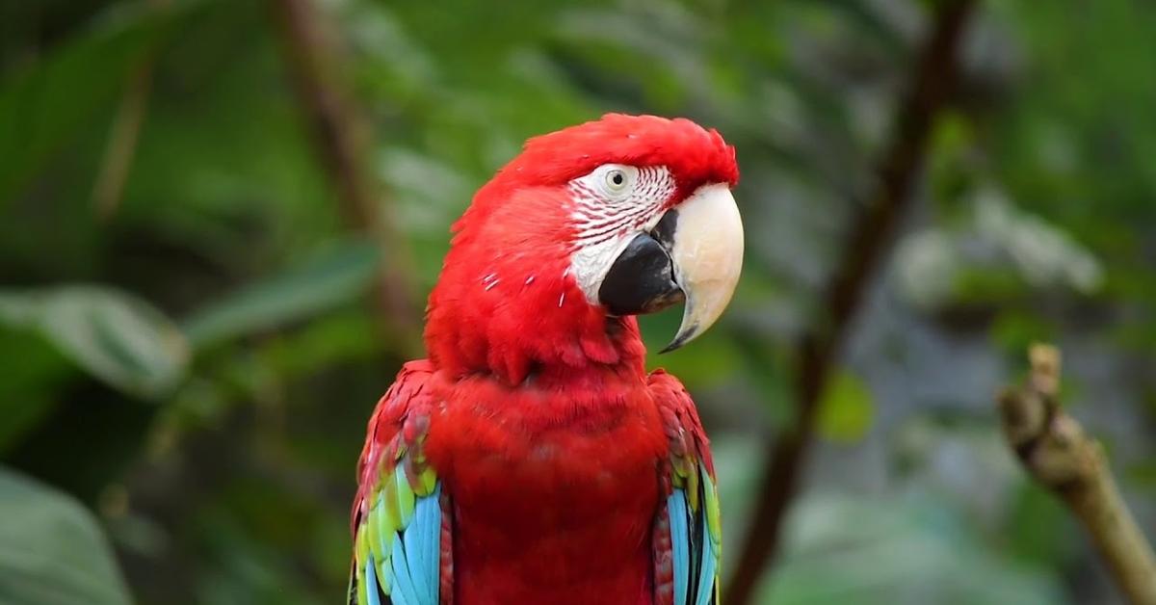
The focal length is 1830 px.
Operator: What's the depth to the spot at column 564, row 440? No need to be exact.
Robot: 0.8m
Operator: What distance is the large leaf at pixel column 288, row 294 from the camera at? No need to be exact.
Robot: 1.3m
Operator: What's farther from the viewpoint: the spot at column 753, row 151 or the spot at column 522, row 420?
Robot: The spot at column 753, row 151
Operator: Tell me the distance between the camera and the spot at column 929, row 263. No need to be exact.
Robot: 1.6m
